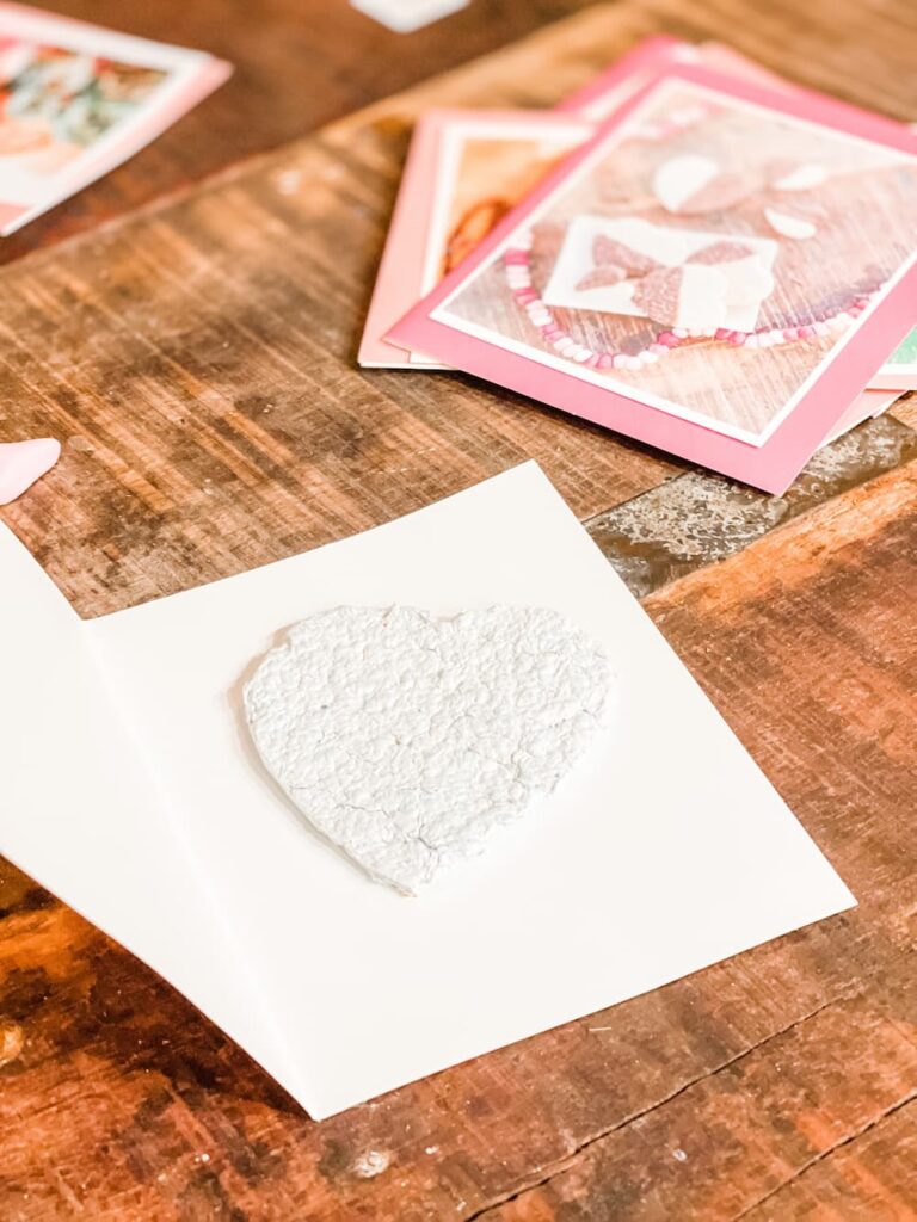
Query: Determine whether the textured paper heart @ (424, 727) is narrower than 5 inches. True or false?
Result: True
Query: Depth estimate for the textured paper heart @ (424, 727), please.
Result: 16.1 inches
